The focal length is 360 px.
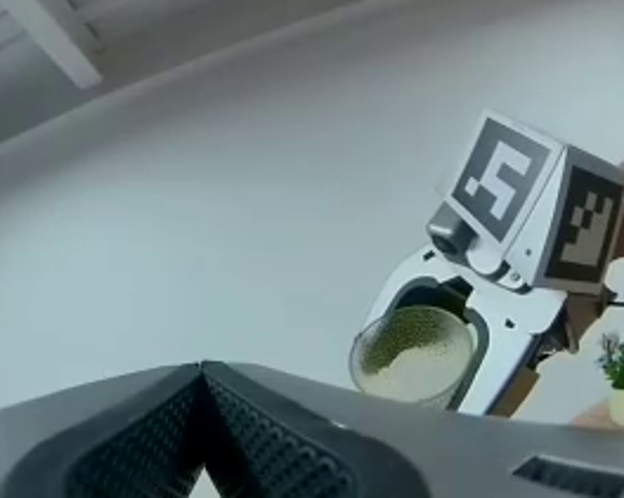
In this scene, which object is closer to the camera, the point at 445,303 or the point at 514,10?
the point at 445,303

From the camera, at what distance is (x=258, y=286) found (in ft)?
4.354

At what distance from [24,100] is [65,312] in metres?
1.202

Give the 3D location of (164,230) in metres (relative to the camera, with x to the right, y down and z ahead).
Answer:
(-0.610, -0.066, 1.396)

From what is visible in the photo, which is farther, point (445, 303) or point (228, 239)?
point (228, 239)

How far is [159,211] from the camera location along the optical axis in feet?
4.647

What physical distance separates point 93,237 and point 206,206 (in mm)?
565

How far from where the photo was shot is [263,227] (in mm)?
1377

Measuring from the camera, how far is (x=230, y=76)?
154.0cm

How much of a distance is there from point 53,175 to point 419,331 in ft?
6.237

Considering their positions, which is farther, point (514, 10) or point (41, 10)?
point (514, 10)

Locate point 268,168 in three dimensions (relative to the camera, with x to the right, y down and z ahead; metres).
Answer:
(-0.172, -0.328, 1.427)

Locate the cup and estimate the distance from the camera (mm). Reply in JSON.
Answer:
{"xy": [419, 350], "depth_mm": 259}

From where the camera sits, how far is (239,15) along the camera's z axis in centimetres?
148.5

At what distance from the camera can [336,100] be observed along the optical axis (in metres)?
1.472

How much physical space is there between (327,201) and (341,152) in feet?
0.721

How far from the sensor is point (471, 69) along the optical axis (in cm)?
145.0

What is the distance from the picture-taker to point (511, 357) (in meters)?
0.204
